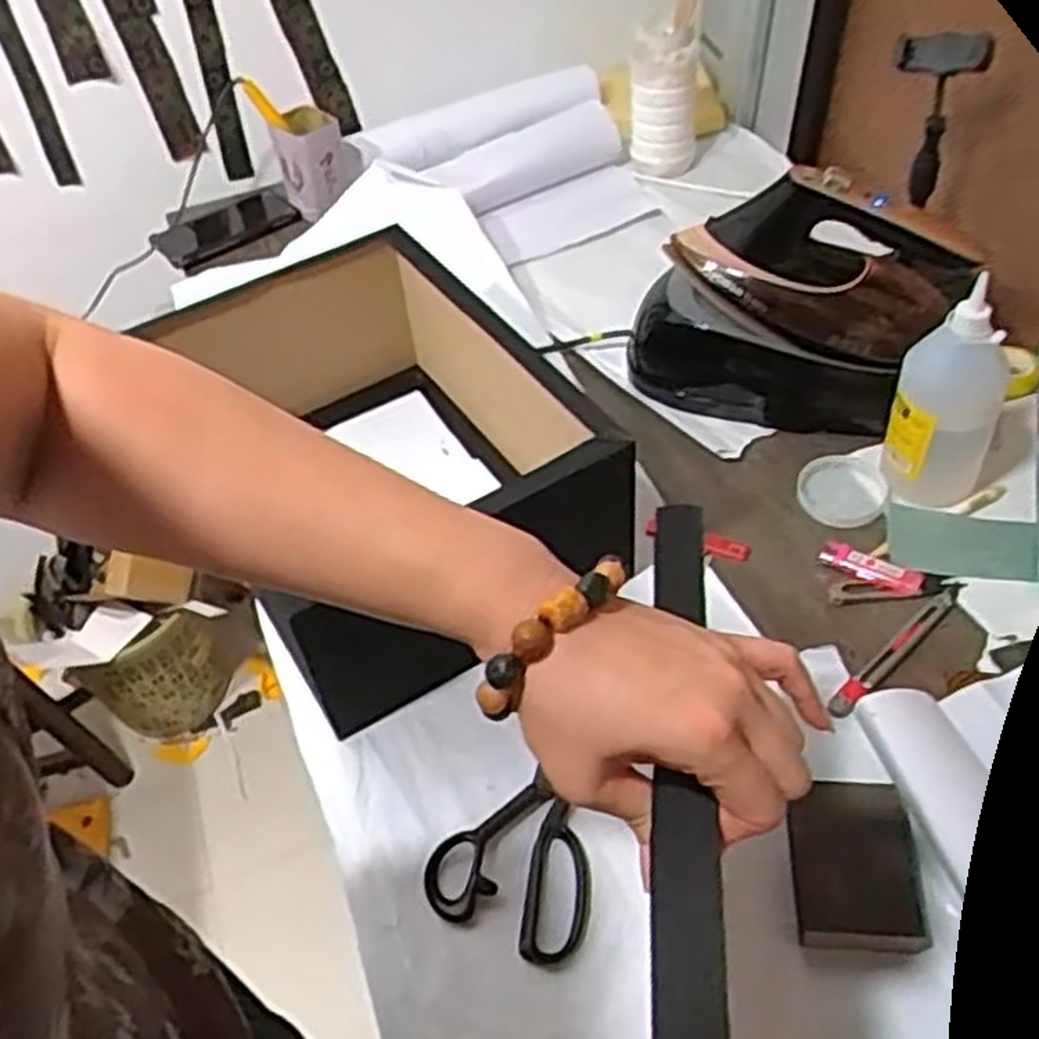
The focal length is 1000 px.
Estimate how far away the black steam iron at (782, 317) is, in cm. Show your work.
Edges: (663, 248), (902, 360)
Actual span across the view: about 22.8 cm
Span in pixels = sqrt((902 - 663)^2 + (360 - 248)^2) = 264 px
Distance from the camera = focal length * actual span / span in pixels = 1000 * 22.8 / 264 = 86.4 cm
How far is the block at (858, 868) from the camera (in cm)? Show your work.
Edges: (857, 782), (857, 950)
Actual span across the view: about 10.2 cm
Span in pixels = 950 - 782 = 168 px
Distance from the camera = focal length * actual span / span in pixels = 1000 * 10.2 / 168 = 60.7 cm
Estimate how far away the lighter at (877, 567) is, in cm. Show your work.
Edges: (820, 551), (921, 591)
Actual span across the view: about 8.4 cm
Span in pixels = sqrt((921 - 820)^2 + (591 - 551)^2) = 109 px
Distance from the camera = focal length * actual span / span in pixels = 1000 * 8.4 / 109 = 77.1 cm
